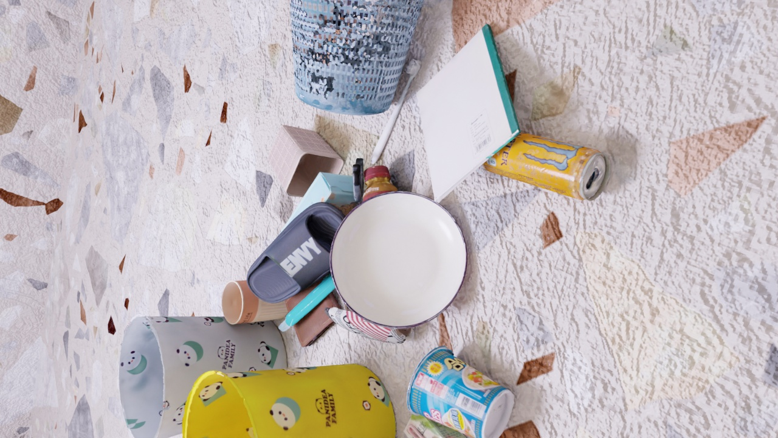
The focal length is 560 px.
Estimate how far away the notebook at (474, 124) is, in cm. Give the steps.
Edge pixels: (487, 25), (438, 201)
True size across the line of sight ~ 24.1 cm
Size in pixels = sqrt((487 - 438)**2 + (201 - 25)**2) = 183 px
Depth = focal length * true size / size in pixels = 560 * 24.1 / 183 = 73.7 cm
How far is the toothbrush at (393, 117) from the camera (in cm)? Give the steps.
Edge pixels: (416, 59), (374, 164)
True size across the line of sight ~ 17.7 cm
Size in pixels = sqrt((416 - 374)**2 + (164 - 59)**2) = 113 px
Depth = focal length * true size / size in pixels = 560 * 17.7 / 113 = 87.7 cm
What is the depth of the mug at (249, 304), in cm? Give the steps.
Edge pixels: (221, 304), (286, 304)
True size across the line of sight ~ 12.6 cm
Size in pixels = 286 - 221 = 65 px
Depth = focal length * true size / size in pixels = 560 * 12.6 / 65 = 108.6 cm
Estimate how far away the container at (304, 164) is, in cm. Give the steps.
Edge pixels: (269, 158), (343, 165)
True size across the line of sight ~ 13.2 cm
Size in pixels = sqrt((343 - 269)**2 + (165 - 158)**2) = 74 px
Depth = focal length * true size / size in pixels = 560 * 13.2 / 74 = 99.9 cm
